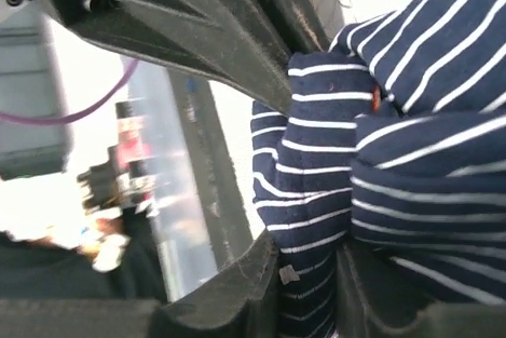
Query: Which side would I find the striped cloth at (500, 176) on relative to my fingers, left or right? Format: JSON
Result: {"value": "right"}
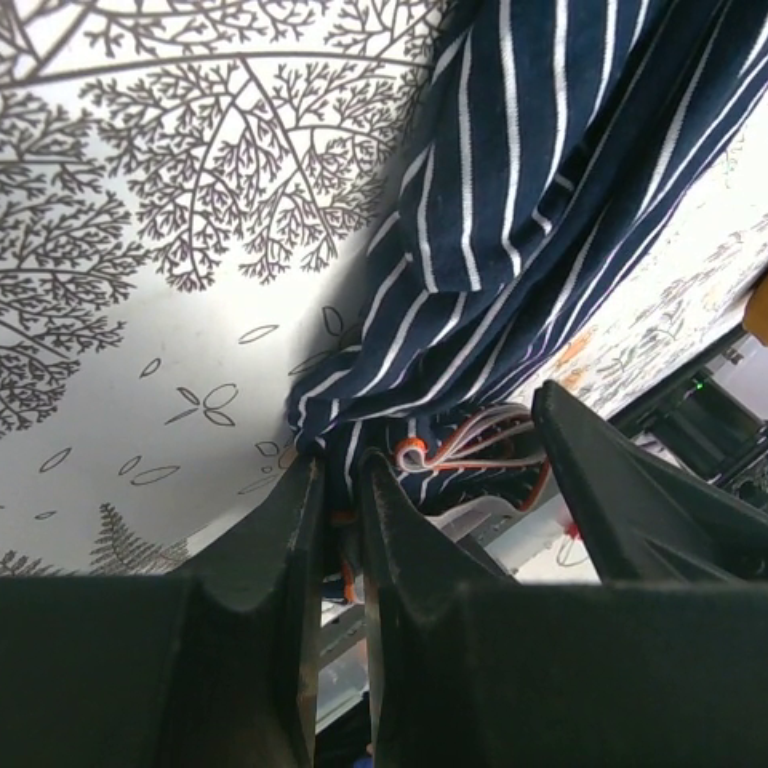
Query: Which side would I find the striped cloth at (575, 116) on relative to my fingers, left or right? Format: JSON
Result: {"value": "right"}
